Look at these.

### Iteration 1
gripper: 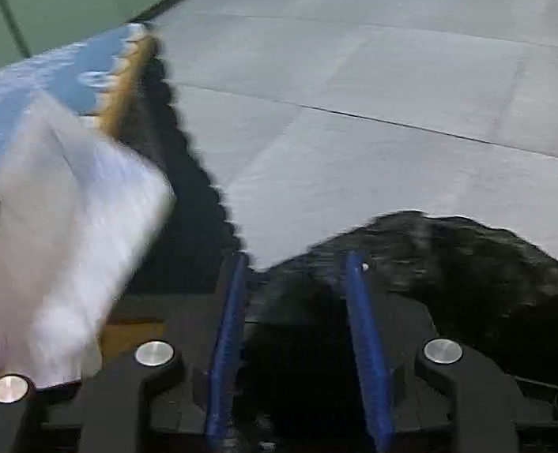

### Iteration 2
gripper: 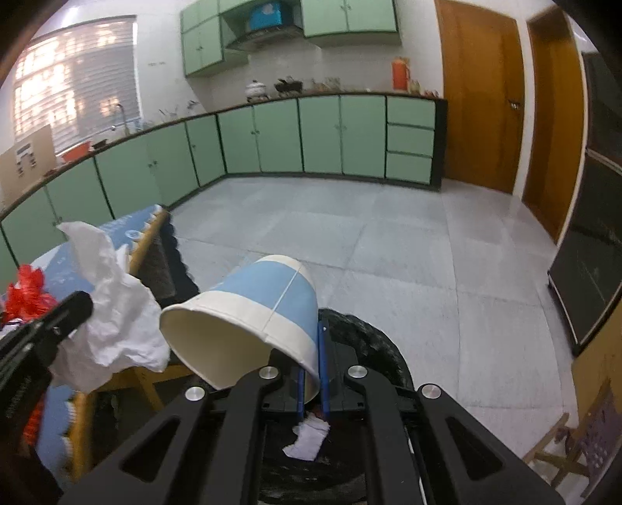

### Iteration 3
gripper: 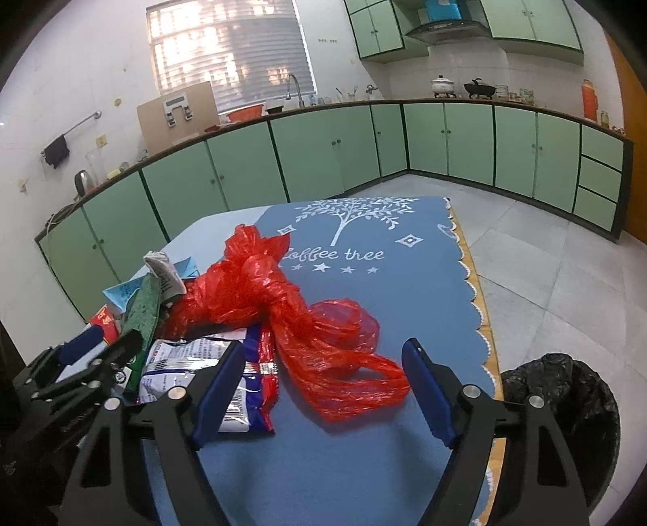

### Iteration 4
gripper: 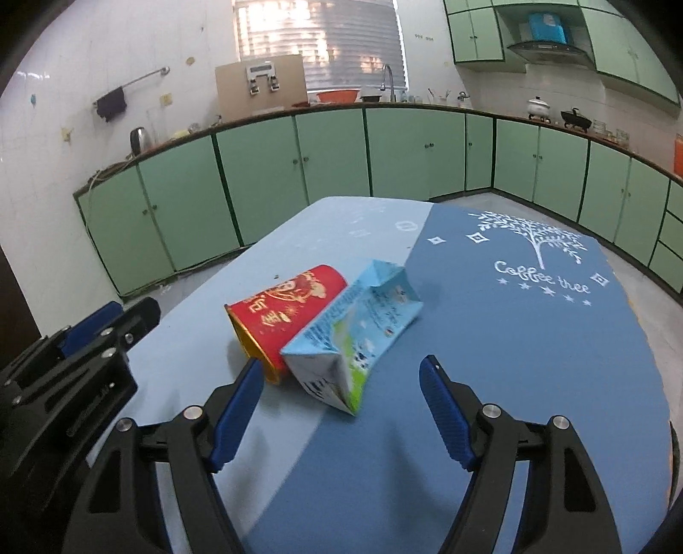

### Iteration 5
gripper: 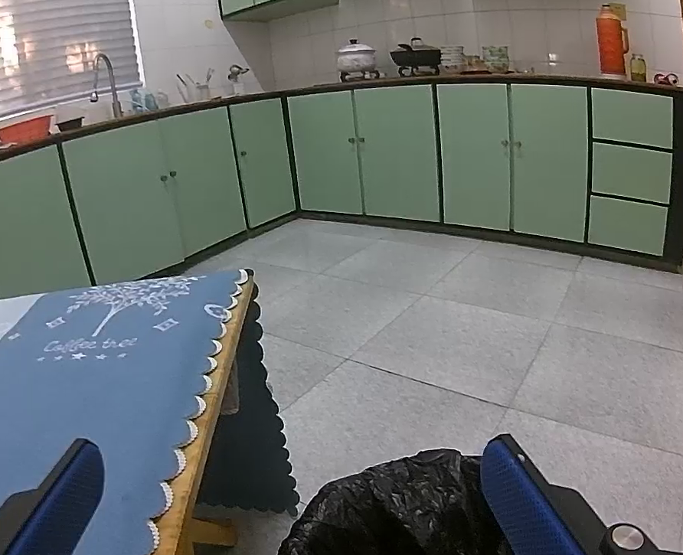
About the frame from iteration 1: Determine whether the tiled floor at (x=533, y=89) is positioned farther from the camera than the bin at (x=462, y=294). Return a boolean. True
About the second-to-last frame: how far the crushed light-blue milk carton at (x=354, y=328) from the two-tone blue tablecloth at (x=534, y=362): The straight-line distance between the crushed light-blue milk carton at (x=354, y=328) and the two-tone blue tablecloth at (x=534, y=362) is 146 mm.
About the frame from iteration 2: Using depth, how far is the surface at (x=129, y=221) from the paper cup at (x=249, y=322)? The 3D distance between the surface at (x=129, y=221) and the paper cup at (x=249, y=322) comes to 461 mm.
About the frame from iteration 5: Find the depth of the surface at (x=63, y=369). From where the picture was taken, the surface at (x=63, y=369) is about 441 mm away.
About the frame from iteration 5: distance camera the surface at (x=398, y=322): The estimated depth of the surface at (x=398, y=322) from the camera is 1560 mm.
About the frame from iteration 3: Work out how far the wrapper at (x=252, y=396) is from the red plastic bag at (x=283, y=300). The direct distance between the wrapper at (x=252, y=396) and the red plastic bag at (x=283, y=300) works out to 73 mm.
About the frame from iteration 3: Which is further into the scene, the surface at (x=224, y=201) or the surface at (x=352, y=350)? Of the surface at (x=224, y=201) and the surface at (x=352, y=350), the one farther from the camera is the surface at (x=224, y=201).
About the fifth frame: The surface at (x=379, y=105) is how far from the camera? The z-distance from the camera to the surface at (x=379, y=105) is 2286 mm.
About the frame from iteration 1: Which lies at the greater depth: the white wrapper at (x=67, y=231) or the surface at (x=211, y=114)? Seen from the camera, of the white wrapper at (x=67, y=231) and the surface at (x=211, y=114) the further one is the surface at (x=211, y=114).
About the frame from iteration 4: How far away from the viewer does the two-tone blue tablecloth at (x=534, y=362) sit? From the lens, the two-tone blue tablecloth at (x=534, y=362) is about 159 mm away.
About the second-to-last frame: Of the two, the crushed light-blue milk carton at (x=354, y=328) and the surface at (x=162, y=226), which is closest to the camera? Between the surface at (x=162, y=226) and the crushed light-blue milk carton at (x=354, y=328), the nearer to the camera turns out to be the crushed light-blue milk carton at (x=354, y=328).
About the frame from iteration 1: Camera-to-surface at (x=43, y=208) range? The surface at (x=43, y=208) sits 181 mm from the camera.
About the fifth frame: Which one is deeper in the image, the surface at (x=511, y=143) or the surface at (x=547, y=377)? From the camera's viewpoint, the farther of the surface at (x=547, y=377) and the surface at (x=511, y=143) is the surface at (x=511, y=143).
